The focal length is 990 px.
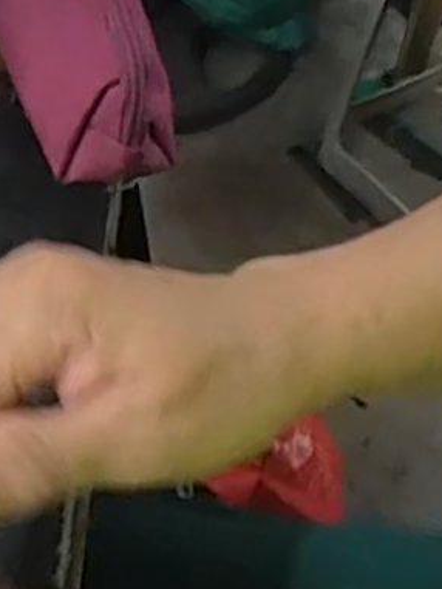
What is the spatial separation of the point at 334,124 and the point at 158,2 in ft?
1.163

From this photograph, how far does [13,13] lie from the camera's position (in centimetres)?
47.6

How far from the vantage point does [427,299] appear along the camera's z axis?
298mm

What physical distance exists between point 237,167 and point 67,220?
1.138 meters

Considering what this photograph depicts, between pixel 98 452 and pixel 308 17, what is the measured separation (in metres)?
1.512

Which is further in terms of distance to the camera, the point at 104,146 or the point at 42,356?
the point at 104,146

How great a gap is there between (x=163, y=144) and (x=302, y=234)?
110.5 cm

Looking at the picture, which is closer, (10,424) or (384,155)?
(10,424)

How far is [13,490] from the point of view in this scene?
0.731 feet

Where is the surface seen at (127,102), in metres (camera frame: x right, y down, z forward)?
(-0.041, -0.084, 0.428)

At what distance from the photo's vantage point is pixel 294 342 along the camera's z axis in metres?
0.272

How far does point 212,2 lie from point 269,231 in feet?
1.259

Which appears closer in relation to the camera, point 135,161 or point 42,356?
point 42,356

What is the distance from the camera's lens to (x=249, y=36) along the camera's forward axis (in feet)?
5.341

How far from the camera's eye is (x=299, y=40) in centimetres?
164.3

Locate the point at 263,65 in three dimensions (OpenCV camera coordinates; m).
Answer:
(0.070, -0.375, 1.611)

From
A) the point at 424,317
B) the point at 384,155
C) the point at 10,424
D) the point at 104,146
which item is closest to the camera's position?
the point at 10,424

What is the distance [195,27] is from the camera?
1.604 metres

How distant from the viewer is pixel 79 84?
439 millimetres

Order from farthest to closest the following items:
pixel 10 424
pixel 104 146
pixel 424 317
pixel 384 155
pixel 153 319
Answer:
pixel 384 155, pixel 104 146, pixel 424 317, pixel 153 319, pixel 10 424

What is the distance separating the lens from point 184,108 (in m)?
1.576

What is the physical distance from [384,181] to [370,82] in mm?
218

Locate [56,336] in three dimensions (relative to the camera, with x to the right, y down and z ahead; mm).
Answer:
(-41, 10, 244)
